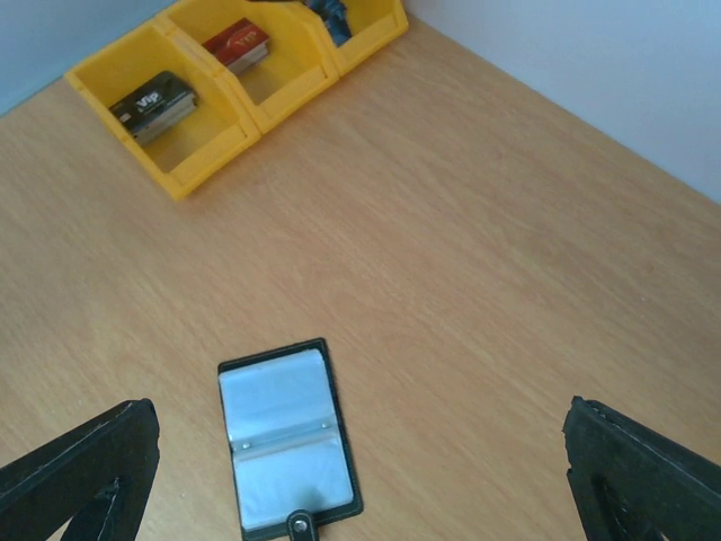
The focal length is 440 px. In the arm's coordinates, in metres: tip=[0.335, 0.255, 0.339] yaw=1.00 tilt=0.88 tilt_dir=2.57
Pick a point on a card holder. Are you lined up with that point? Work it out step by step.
Card holder: at (294, 470)
Where the gripper would land if lowered vertically: (360, 457)
Error right in the picture ≈ -0.057 m
Error up in the picture ≈ -0.011 m
Picture right, in the arm's axes = (cos(yaw), sin(yaw)) = (cos(1.00), sin(1.00)) = (0.540, 0.841)
Picture up, in the arm's axes = (-sin(yaw), cos(yaw)) = (-0.841, 0.540)
Move = error right × picture right + error up × picture up = -0.057 × (0.540, 0.841) + (-0.011) × (-0.841, 0.540) = (-0.022, -0.054) m
Goal = tip + move = (0.335, 0.255) + (-0.022, -0.054) = (0.313, 0.201) m
Length of the move = √((-0.022)² + (-0.054)²) = 0.058 m
Lined up (within 0.02 m)? 0.058 ≥ 0.02, so no
